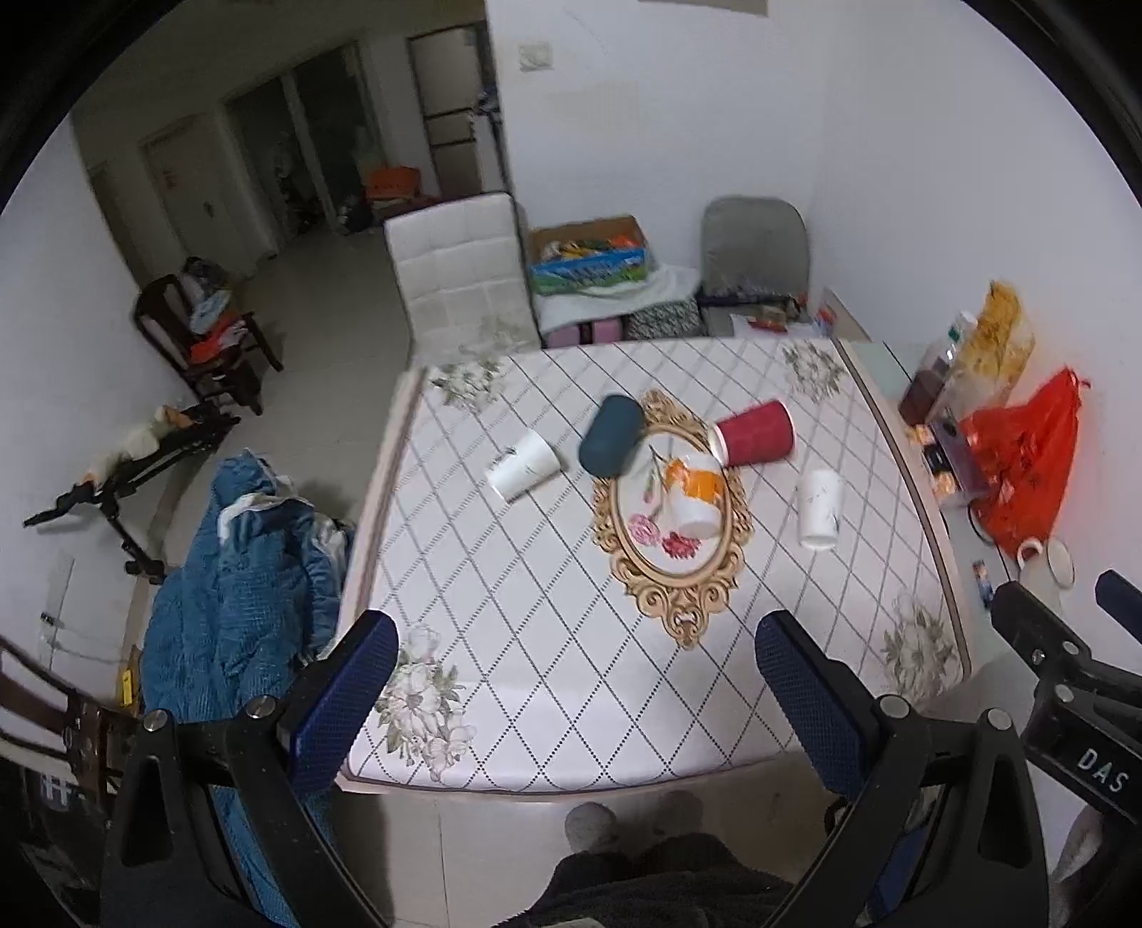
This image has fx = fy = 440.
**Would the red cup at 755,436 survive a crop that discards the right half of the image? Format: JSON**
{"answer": "no"}

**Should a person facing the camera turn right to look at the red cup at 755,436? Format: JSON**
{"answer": "no"}

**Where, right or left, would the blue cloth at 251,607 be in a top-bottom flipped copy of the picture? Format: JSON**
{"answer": "left"}

